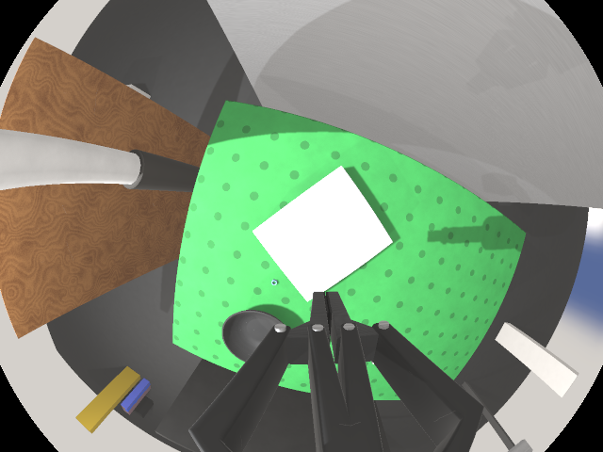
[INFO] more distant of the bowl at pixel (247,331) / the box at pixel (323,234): the bowl
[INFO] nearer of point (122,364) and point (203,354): point (203,354)
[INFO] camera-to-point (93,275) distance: 14.4 in
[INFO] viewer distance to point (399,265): 14.0 in
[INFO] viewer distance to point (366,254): 12.5 in
